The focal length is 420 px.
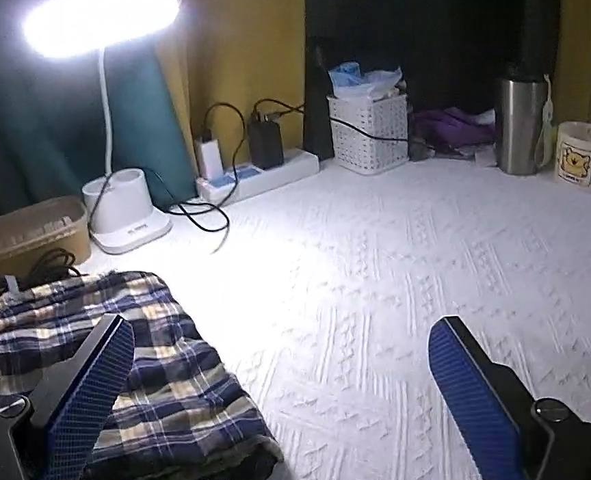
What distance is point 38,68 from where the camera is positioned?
0.416 metres

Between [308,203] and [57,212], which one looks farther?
[308,203]

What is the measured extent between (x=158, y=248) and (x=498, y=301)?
0.397 m

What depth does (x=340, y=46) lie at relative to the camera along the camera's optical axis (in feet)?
2.134

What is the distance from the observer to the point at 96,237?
1.706ft

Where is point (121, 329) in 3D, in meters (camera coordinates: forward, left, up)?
(0.106, 0.047, -0.025)

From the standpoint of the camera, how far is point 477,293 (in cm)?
38.8

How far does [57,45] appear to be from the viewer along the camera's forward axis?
31.6 centimetres

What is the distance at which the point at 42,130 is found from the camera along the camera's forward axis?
1.524 feet

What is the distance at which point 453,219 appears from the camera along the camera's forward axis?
1.661 feet

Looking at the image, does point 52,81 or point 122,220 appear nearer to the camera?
point 52,81

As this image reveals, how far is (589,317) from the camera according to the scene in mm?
328

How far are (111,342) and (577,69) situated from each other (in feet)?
3.217

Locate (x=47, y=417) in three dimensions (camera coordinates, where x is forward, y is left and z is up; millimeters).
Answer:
(68, 49, -36)

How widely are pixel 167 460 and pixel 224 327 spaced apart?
16.6 centimetres

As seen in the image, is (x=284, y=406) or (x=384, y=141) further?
(x=384, y=141)

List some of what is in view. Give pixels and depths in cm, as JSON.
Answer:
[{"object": "plaid pants", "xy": [176, 397], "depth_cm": 29.0}, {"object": "desk", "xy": [422, 303], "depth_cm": 38.8}]

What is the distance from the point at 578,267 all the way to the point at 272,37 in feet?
1.649
